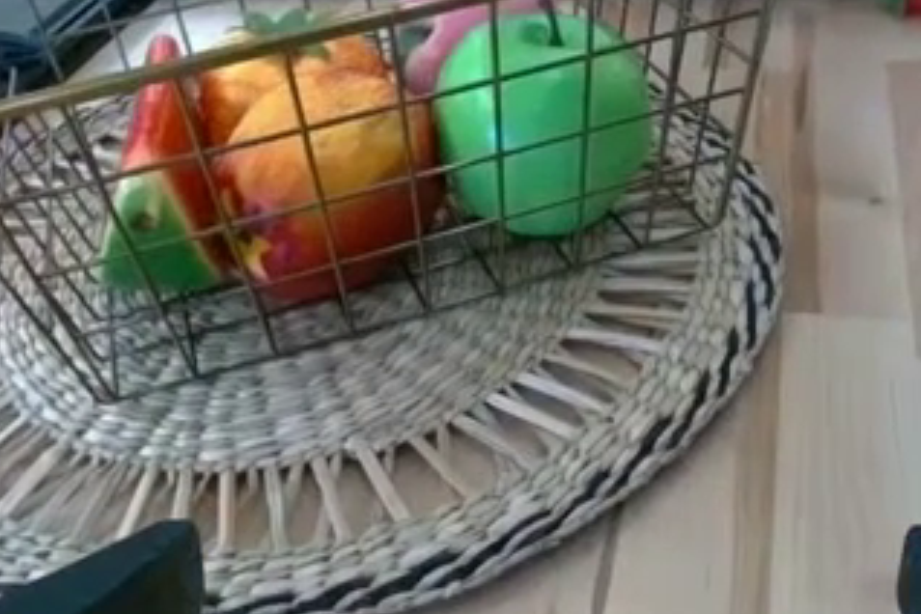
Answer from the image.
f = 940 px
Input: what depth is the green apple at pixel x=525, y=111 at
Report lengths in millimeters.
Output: 318 mm
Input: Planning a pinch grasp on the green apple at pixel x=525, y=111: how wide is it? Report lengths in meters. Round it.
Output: 0.07 m
